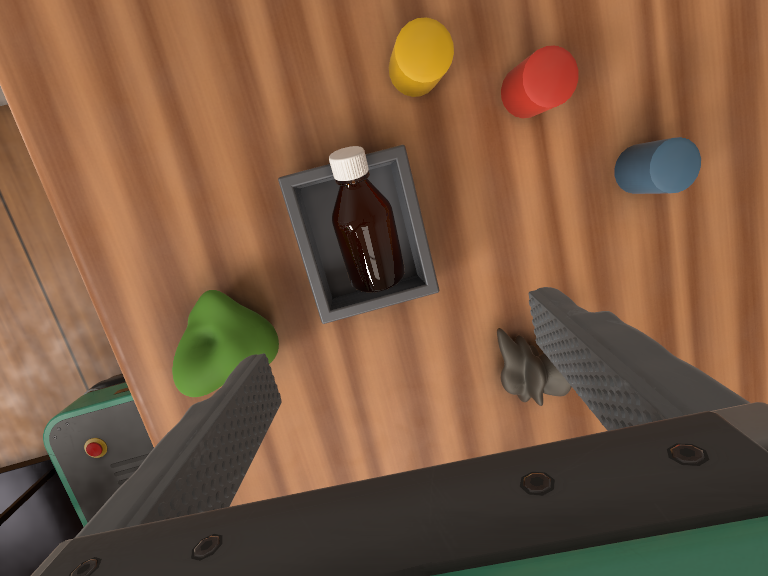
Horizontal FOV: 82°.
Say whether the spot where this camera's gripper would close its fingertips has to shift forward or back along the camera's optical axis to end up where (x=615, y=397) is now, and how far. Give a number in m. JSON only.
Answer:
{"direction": "back", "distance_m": 0.077}

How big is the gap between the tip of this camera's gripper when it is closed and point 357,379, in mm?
247

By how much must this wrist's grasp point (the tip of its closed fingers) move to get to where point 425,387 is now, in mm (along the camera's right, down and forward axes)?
(34, 72, 245)

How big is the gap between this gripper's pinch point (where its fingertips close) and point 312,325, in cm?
23.5

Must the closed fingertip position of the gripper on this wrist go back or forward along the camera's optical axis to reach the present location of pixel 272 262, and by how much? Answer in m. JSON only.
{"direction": "forward", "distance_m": 0.208}

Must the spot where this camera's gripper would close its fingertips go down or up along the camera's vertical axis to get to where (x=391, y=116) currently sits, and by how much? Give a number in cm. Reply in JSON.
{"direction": "up", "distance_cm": 17.2}

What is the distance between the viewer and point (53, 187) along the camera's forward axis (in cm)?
36.4

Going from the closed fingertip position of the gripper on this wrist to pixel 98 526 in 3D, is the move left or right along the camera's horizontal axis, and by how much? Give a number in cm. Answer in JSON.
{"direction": "left", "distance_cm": 7.0}

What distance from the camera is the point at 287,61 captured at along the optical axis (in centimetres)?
35.9

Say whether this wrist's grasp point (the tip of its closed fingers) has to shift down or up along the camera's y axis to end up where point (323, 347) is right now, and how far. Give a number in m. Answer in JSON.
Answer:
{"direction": "down", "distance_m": 0.030}

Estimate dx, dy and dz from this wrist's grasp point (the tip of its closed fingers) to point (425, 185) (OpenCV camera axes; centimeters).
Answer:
(3.0, -11.6, 20.5)

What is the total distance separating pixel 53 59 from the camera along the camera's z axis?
1.132 feet

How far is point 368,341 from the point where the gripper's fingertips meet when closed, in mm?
233

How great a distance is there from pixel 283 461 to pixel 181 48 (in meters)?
0.377

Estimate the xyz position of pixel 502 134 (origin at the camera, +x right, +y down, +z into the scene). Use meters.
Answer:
(0.104, -0.135, 0.386)

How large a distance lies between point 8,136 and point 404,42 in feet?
3.896

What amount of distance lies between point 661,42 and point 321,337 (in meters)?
0.397

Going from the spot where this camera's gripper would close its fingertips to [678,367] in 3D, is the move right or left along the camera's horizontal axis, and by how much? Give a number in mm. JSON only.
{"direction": "right", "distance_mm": 60}

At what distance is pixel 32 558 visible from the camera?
1.239m

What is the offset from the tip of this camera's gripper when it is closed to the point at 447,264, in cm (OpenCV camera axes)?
(5.2, -4.7, 22.2)
